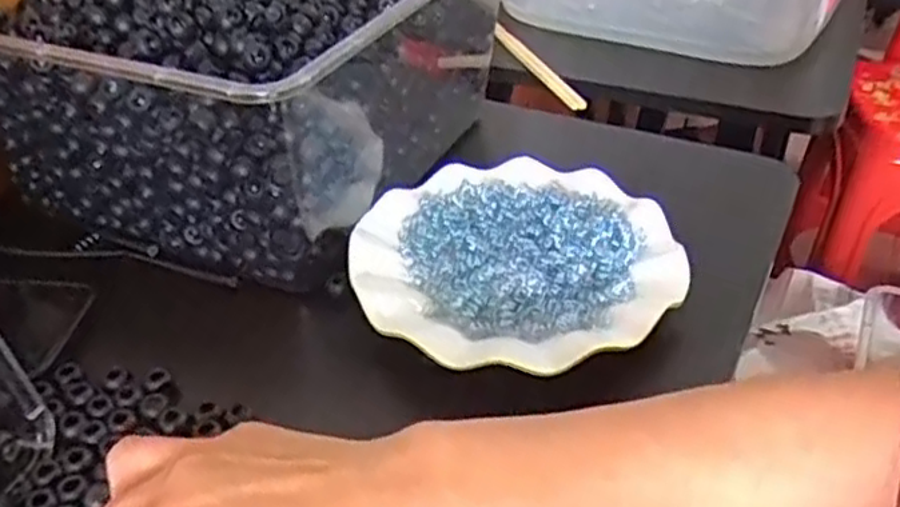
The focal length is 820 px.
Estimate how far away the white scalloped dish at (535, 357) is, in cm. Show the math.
Opposite edges: (348, 267), (690, 267)
Physical size ≈ 19.7 cm
Size in the image = 690 − 348 = 342 px
Depth = focal length × physical size / size in the image = 820 × 19.7 / 342 = 47.2 cm
